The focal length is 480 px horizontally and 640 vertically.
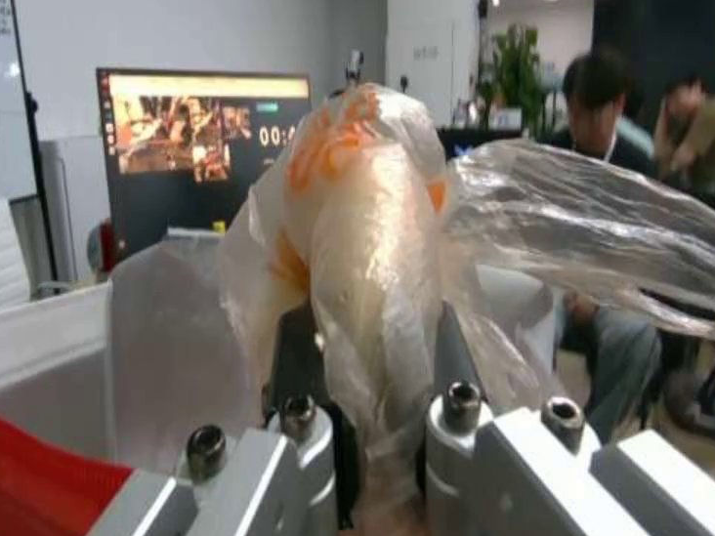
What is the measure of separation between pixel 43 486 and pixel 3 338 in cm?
11.2

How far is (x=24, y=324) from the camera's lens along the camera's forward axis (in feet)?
0.84

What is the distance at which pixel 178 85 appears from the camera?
1205 mm

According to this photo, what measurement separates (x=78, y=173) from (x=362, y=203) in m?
2.82

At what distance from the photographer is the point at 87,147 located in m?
2.50

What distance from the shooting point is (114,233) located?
1.13 metres

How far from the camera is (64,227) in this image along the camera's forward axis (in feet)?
7.98

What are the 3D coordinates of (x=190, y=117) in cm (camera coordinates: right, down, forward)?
(-44.2, -30.0, 122.5)

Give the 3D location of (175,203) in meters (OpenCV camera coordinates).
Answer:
(-0.477, -0.127, 1.207)

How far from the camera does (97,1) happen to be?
2660mm

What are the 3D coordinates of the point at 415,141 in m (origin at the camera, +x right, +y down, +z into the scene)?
(0.017, -0.029, 0.147)

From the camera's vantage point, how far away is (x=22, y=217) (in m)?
2.36

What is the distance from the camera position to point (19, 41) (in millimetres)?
2170

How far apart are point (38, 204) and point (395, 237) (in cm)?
285.3

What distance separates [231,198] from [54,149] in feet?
5.47

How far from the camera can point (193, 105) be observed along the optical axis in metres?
1.23

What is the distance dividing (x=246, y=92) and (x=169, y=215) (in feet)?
1.12
